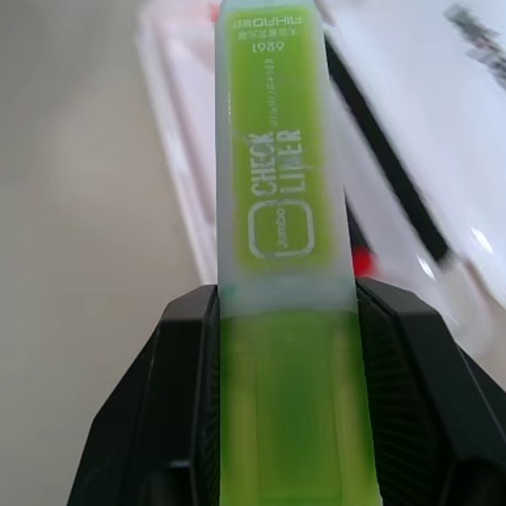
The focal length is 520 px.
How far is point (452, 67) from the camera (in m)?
0.220
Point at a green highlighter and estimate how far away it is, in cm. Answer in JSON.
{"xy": [298, 469], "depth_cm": 8.2}
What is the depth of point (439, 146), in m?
0.225
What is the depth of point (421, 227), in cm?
22.1
